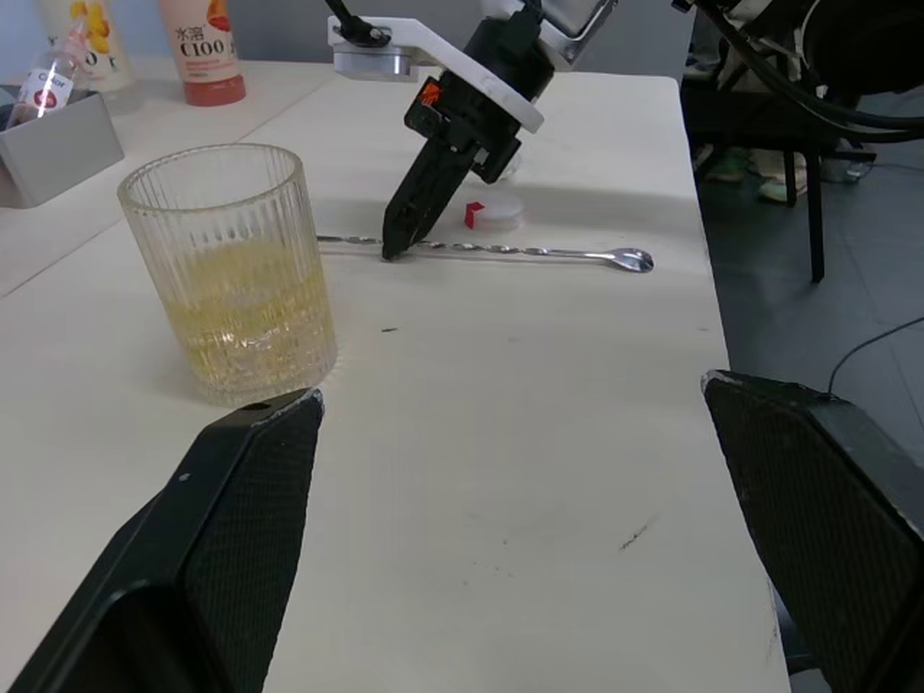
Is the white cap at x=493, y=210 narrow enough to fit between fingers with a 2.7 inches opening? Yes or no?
Yes.
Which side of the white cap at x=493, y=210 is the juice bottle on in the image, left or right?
Left.
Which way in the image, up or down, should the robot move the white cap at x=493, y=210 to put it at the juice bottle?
Up.
